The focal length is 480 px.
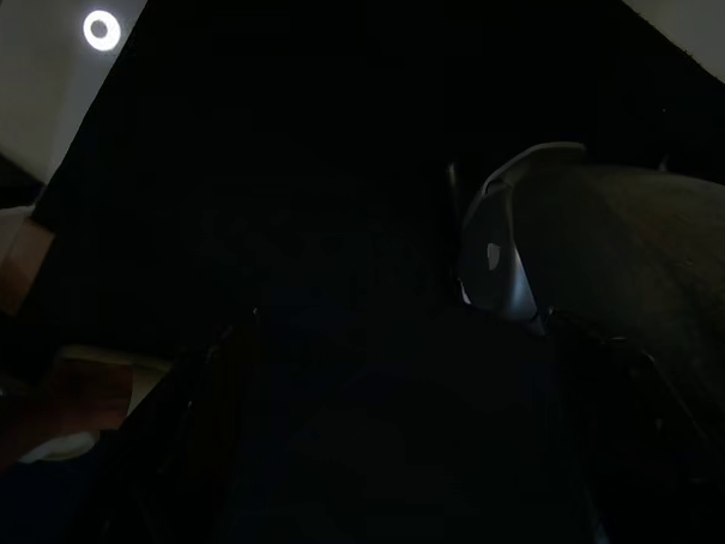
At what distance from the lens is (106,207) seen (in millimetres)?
588

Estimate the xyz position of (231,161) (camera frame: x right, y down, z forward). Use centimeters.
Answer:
(-15.5, -13.2, 57.0)

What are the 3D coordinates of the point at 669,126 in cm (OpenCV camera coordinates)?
(35.8, -17.0, 55.1)

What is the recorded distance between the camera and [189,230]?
1.936ft

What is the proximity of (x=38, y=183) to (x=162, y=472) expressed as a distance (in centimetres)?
61.9

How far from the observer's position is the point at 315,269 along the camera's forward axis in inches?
23.49

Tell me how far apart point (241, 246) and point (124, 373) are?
20.9cm

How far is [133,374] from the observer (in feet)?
1.92

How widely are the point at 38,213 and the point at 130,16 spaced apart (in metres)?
0.26

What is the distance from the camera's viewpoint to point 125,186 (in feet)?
1.91

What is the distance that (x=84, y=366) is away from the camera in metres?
0.58

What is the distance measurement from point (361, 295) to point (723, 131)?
1.537 feet

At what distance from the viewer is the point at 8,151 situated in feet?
1.83

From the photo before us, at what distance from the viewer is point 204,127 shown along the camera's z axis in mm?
563

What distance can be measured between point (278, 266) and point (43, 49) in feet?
1.18

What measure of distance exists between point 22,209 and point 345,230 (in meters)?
0.37

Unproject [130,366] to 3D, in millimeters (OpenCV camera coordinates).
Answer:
(-286, 116, 593)

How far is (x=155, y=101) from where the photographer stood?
557 mm
